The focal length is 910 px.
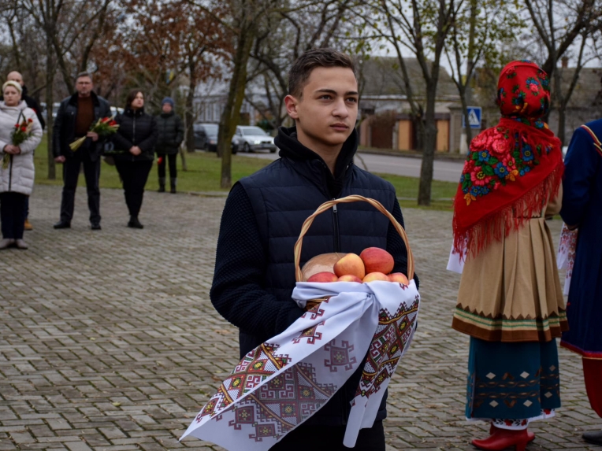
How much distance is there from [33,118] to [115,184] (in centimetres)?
1230

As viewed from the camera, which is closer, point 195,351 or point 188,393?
point 188,393

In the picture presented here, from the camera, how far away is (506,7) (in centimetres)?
2101

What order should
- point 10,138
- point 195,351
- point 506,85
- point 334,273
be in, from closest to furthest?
1. point 334,273
2. point 506,85
3. point 195,351
4. point 10,138

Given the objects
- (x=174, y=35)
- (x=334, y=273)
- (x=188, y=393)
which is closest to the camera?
(x=334, y=273)

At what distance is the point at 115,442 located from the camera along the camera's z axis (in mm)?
4752

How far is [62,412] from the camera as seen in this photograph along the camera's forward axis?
5.22 metres

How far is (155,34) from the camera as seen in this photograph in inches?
1442

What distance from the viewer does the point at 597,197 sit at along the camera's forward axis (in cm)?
515

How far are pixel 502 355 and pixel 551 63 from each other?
1638 cm

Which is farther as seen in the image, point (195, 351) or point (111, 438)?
point (195, 351)

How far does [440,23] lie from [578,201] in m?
15.1

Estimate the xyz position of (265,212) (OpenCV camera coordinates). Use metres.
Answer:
(-0.11, -0.04, 2.79)

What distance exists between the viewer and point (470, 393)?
16.3 ft

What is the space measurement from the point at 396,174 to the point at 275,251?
104 feet

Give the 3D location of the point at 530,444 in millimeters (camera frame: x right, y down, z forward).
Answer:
(1286, 1226, 5088)

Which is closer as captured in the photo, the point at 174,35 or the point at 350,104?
the point at 350,104

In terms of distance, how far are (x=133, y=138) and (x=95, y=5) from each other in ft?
46.1

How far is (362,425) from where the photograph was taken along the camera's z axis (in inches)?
107

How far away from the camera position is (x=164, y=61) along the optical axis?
35839mm

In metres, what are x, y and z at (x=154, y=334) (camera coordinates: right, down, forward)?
(-1.18, 0.87, 7.34)

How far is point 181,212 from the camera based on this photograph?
56.0 feet

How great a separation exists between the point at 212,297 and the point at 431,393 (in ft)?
11.4
